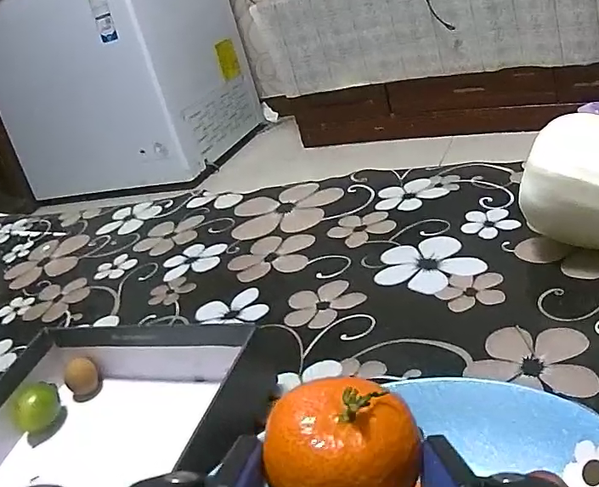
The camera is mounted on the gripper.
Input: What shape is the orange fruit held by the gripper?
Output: It is round and slightly flattened.
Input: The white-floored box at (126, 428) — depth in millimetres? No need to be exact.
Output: The depth is 360 millimetres.
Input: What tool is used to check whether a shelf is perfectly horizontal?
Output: A spirit level
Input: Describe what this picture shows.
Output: A gripper holds an orange citrus fruit over a blue surface, with a dark-rimmed box holding two small round items beside it on a dark floral cloth, and a white appliance in the background.
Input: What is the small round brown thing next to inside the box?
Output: A green fruit
